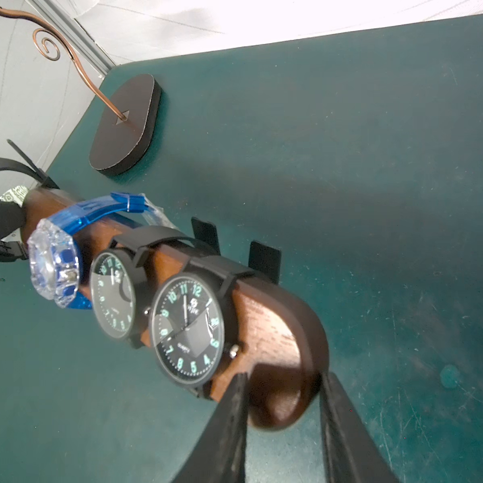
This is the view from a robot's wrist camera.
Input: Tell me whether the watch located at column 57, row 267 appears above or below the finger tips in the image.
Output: above
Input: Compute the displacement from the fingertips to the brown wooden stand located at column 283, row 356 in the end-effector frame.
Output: right 1 mm, up 11 mm, forward 3 mm
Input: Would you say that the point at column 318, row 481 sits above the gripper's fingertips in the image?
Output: no
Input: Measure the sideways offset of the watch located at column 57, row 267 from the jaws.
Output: left 117 mm
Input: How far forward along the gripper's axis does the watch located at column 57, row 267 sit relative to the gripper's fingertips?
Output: 55 mm
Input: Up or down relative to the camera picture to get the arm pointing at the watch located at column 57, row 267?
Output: up
